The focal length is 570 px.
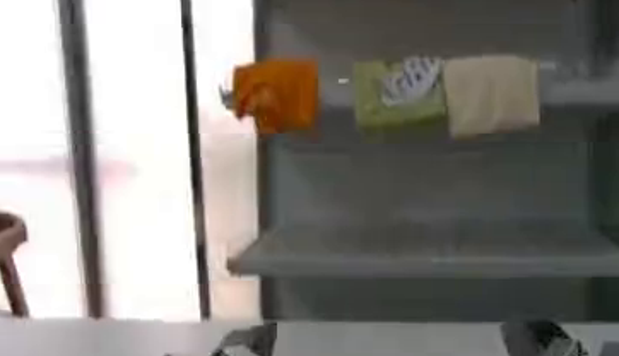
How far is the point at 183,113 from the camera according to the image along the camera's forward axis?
1.92m

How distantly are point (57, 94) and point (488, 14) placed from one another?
4.698ft

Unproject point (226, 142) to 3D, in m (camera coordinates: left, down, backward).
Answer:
(0.260, -0.109, -1.882)

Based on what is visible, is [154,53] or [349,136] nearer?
[349,136]

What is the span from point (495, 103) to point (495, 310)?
0.64 meters

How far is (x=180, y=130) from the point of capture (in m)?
1.93

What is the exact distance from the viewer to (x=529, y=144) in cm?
147.3

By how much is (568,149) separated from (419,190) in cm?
41.4

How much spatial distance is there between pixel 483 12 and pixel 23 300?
155.6 cm

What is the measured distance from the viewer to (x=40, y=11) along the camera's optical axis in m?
2.02

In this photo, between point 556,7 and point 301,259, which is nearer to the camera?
point 301,259

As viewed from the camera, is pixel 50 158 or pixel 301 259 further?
pixel 50 158

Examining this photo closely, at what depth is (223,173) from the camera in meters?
1.90

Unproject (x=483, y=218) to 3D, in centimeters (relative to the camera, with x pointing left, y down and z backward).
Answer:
(-48.1, 11.1, -151.8)

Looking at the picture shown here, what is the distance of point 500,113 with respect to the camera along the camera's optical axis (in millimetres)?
1127

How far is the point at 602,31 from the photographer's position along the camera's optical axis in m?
1.42

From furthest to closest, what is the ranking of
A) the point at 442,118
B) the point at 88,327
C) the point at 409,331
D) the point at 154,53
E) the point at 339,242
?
1. the point at 154,53
2. the point at 339,242
3. the point at 442,118
4. the point at 88,327
5. the point at 409,331

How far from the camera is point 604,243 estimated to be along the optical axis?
4.067ft

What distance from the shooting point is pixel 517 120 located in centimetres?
112.2

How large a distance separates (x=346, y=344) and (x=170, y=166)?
1.44 m

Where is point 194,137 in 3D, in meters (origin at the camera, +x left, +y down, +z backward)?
(0.225, -0.078, -1.174)

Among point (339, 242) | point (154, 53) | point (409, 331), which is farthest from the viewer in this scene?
point (154, 53)

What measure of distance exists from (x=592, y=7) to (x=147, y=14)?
4.407 feet
